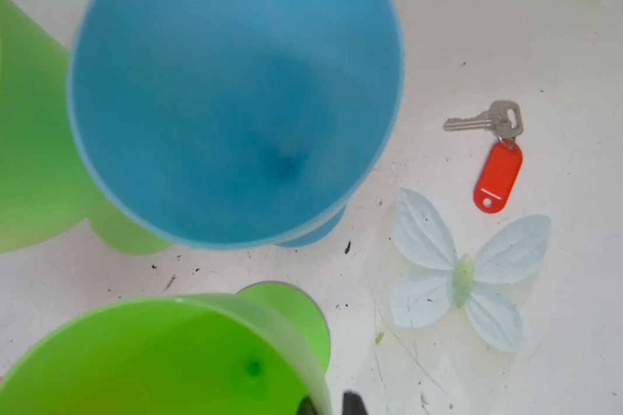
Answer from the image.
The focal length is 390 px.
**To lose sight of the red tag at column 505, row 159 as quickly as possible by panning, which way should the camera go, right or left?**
left

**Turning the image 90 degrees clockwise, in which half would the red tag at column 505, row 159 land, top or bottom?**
bottom

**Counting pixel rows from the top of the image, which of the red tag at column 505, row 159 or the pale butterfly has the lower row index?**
the red tag

